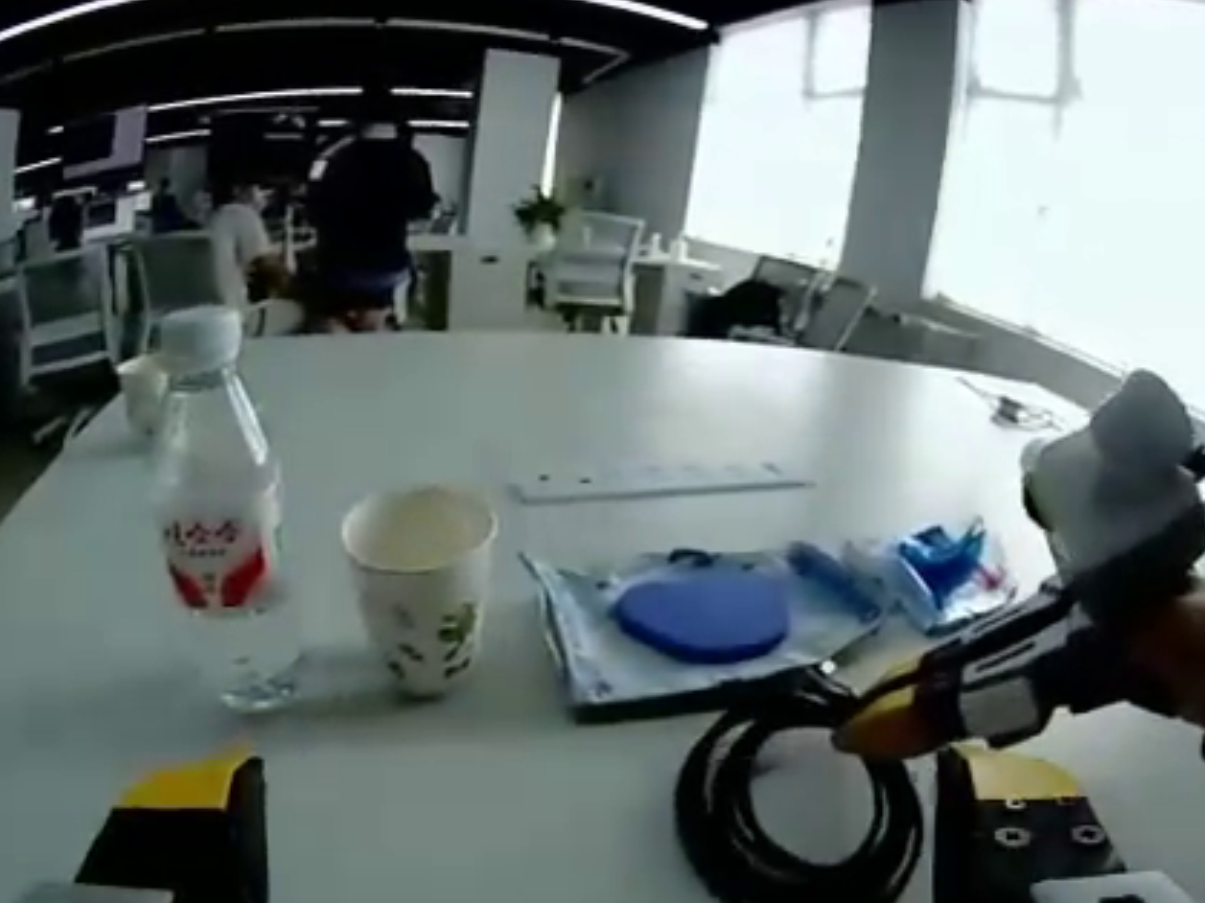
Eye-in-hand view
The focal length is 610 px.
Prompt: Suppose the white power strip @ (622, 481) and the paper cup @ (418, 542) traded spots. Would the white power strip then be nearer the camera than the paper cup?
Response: Yes

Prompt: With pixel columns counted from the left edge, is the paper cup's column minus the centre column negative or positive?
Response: Negative

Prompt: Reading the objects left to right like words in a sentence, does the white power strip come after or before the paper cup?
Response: After

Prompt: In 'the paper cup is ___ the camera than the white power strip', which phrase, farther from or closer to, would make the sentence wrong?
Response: Farther from

